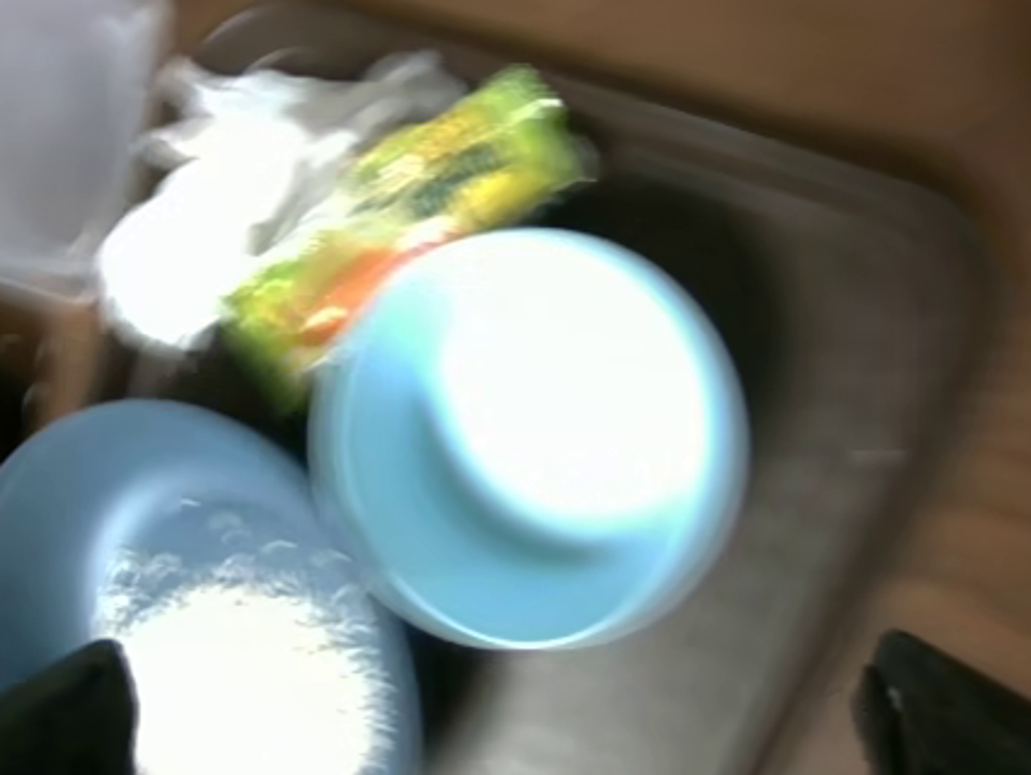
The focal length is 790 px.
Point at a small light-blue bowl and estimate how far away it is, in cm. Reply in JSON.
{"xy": [509, 567], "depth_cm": 26.4}
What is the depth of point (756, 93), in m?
0.247
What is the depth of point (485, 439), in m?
0.278
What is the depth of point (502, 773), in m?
0.284
